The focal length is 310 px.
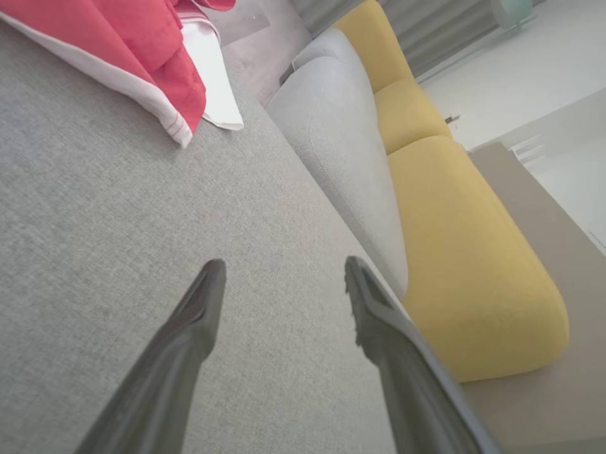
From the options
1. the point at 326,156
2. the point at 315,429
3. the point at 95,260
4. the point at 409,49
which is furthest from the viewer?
the point at 409,49

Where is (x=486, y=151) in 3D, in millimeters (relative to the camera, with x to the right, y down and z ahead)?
(1023, -422, 1784)

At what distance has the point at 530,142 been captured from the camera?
1872 mm

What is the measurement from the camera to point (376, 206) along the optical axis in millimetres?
806

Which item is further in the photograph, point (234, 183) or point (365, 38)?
point (365, 38)

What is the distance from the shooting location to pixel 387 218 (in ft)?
2.85

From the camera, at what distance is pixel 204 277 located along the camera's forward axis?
0.305 feet

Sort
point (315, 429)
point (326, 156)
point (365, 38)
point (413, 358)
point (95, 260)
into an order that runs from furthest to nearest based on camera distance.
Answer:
1. point (365, 38)
2. point (326, 156)
3. point (315, 429)
4. point (95, 260)
5. point (413, 358)

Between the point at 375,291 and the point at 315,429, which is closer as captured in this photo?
the point at 375,291

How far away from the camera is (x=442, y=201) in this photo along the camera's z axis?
1.19 meters

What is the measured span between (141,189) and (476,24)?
4.04 meters

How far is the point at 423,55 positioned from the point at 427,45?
93 mm

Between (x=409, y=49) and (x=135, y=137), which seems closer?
(x=135, y=137)

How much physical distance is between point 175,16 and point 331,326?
0.28 meters

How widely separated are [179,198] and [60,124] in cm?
7.2

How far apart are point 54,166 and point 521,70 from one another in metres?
2.98

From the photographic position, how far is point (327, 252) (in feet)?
1.15

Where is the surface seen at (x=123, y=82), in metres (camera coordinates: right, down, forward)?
(-0.098, -0.079, 0.163)

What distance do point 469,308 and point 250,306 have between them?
0.78 m

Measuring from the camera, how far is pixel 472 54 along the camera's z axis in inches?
119.61

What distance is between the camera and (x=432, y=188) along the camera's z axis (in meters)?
1.28

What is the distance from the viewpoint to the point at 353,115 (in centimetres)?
104.4

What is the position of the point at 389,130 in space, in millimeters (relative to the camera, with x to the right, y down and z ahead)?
(515, -583, 1910)
